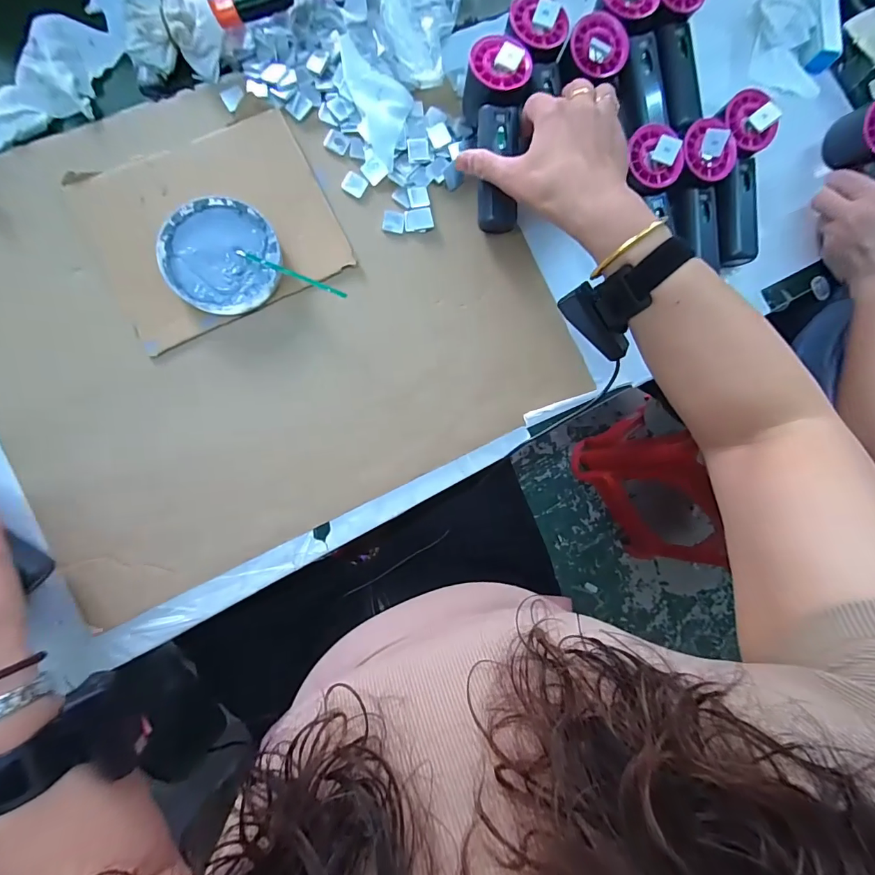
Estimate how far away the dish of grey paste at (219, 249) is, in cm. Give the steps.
Endpoints: (155, 254), (282, 255)
True span ~ 11.4 cm
Apparent span = sqrt((282 - 155)**2 + (255 - 254)**2) = 127 px
Focal length ~ 430 px
Distance = focal length * true span / apparent span = 430 * 11.4 / 127 = 38.6 cm
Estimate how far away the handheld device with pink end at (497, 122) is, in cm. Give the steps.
Endpoints: (503, 34), (483, 232)
True span ~ 19.0 cm
Apparent span = sqrt((503 - 483)**2 + (232 - 34)**2) = 199 px
Distance = focal length * true span / apparent span = 430 * 19.0 / 199 = 41.1 cm
